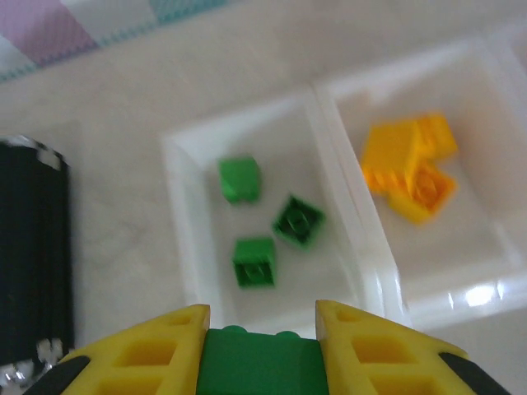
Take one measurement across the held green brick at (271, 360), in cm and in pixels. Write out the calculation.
True size ≈ 2.8 cm
Opposite edges: (202, 360), (323, 360)
Apparent size = 323 − 202 = 121 px
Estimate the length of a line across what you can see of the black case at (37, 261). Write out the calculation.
True size ≈ 19.8 cm
Opposite edges: (37, 141), (37, 374)
Apparent size = 374 − 141 = 233 px
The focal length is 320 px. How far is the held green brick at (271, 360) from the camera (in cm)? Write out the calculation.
Distance = focal length × true size ÷ apparent size = 320 × 2.8 ÷ 121 = 7.4 cm
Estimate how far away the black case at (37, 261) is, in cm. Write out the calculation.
Distance = focal length × true size ÷ apparent size = 320 × 19.8 ÷ 233 = 27.2 cm
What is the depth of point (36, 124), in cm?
38.1
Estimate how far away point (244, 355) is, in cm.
7.4
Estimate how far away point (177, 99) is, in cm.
35.3
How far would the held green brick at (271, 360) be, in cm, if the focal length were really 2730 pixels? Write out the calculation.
Distance = focal length × true size ÷ apparent size = 2730 × 2.8 ÷ 121 = 63.2 cm
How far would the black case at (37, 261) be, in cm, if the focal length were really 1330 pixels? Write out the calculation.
Distance = focal length × true size ÷ apparent size = 1330 × 19.8 ÷ 233 = 113.0 cm
